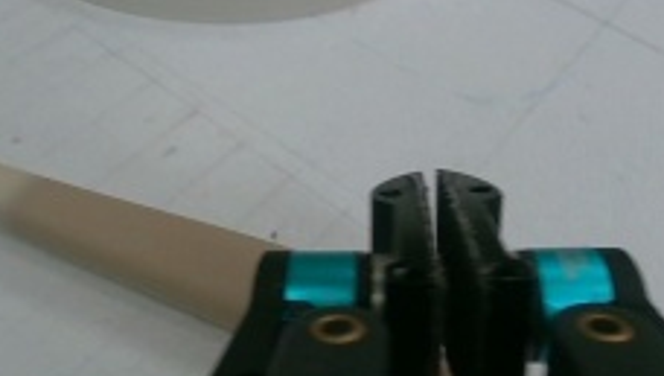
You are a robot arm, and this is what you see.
The distance between the camera and the surface at (583, 260) comes out to 7.8 cm.
Checking the surface at (406, 21) against the spoon handle near (42, 211), the farther from the camera turns out to be the surface at (406, 21).
The surface at (184, 269) appears at a camera distance of 14.8 cm.
